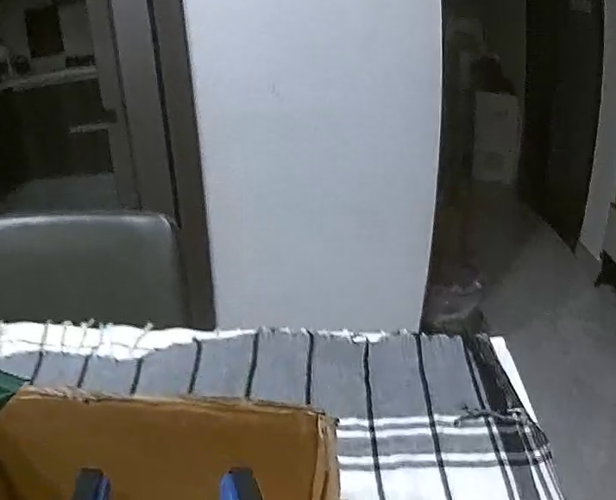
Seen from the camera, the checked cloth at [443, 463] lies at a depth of 0.4 m.
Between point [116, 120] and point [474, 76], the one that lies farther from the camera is point [474, 76].
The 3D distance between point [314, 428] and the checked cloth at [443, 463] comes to 0.2 m.
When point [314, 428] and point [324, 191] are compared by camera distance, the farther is point [324, 191].
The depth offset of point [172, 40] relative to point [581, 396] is -0.4 m.
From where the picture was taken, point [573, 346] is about 1.8 m away.
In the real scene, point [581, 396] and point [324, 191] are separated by 1.1 m, point to point.
